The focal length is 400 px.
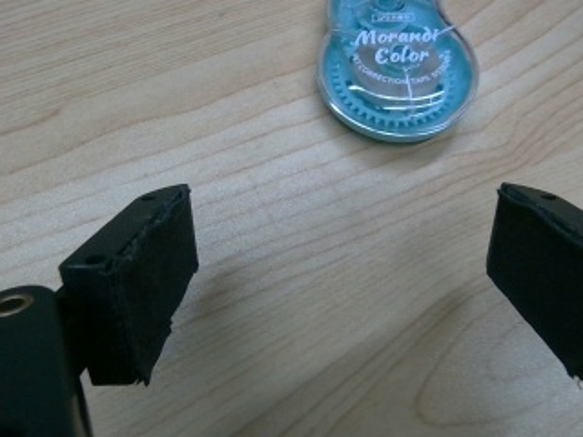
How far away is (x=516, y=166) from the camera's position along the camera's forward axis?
0.12 metres

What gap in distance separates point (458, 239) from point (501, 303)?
0.069 ft

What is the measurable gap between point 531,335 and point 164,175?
0.376ft

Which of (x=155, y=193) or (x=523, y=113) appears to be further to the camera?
(x=523, y=113)

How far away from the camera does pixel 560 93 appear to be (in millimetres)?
133

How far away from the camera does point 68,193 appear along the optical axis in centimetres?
12.2

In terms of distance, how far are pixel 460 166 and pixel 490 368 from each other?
0.06 m

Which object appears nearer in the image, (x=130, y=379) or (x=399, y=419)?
(x=130, y=379)

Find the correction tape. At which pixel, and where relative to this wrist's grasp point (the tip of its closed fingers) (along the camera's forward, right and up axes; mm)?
[399,68], offset (12, 21, 41)

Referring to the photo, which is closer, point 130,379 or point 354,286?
point 130,379

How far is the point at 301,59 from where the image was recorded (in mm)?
140

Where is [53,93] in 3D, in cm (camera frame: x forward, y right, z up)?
(13.6, -7.9, 4.2)

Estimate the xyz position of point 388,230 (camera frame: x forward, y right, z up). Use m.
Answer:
(0.115, 0.029, -0.003)

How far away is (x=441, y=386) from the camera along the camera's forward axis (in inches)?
3.87

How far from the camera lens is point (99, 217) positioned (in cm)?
11.8

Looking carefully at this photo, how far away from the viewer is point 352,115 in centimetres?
12.2

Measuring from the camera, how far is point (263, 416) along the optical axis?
0.10 m
